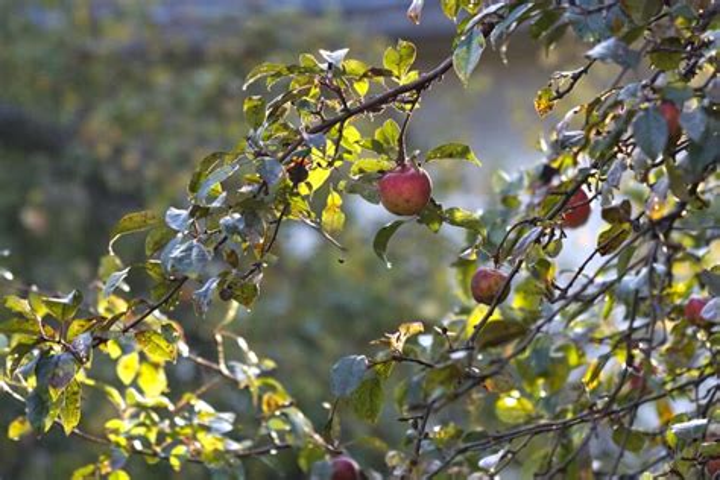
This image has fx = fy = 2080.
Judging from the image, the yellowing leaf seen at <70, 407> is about 0.06 metres long.
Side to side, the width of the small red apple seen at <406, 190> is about 0.06 metres.
